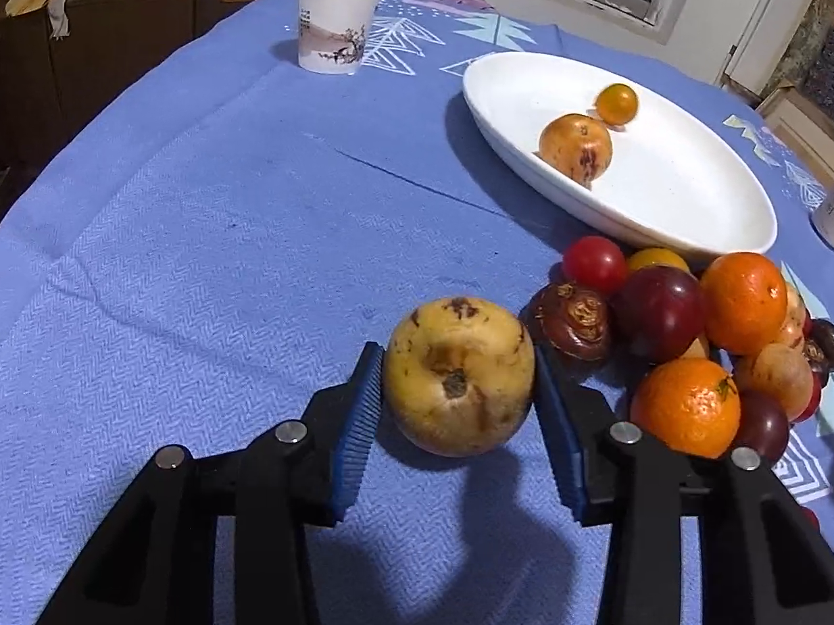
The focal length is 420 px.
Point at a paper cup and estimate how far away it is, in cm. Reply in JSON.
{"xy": [338, 16], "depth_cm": 25.9}
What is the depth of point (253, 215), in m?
0.174
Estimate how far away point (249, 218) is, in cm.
17.2
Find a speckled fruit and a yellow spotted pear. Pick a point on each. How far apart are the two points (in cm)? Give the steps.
Speckled fruit: at (575, 146), depth ≈ 21.9 cm
Yellow spotted pear: at (458, 376), depth ≈ 10.1 cm
Offset across the image ≈ 11.1 cm
Depth offset = 21.9 - 10.1 = 11.8 cm
Straight-line distance = sqrt(offset across the image^2 + depth offset^2) = sqrt(11.1^2 + 11.8^2) = 16.2 cm
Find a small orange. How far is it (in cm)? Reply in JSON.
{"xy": [617, 104], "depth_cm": 31.2}
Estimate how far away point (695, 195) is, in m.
0.291
